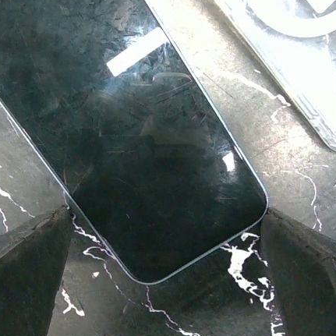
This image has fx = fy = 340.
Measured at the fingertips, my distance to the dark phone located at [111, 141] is 1.6 in.
